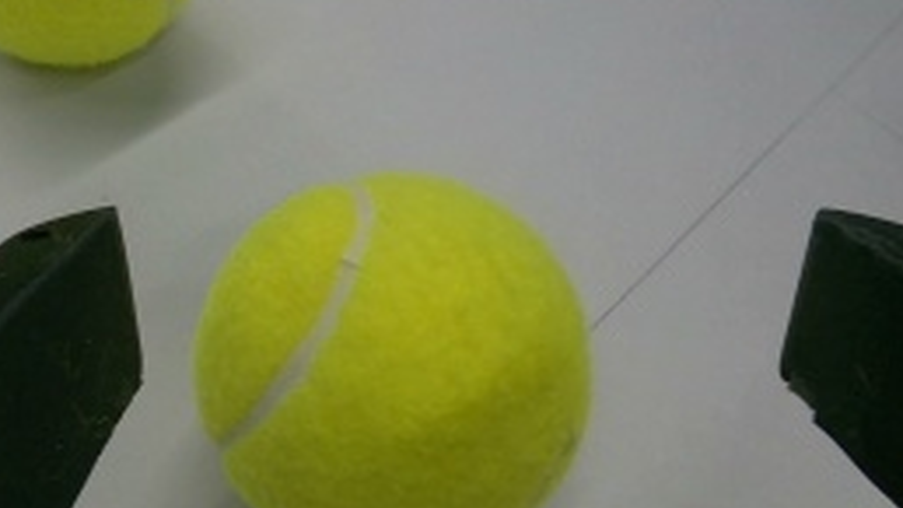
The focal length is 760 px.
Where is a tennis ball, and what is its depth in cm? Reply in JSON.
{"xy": [393, 334], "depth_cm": 10.1}
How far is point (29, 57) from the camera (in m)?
0.176
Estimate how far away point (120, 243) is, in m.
0.095
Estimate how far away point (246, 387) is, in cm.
10.8
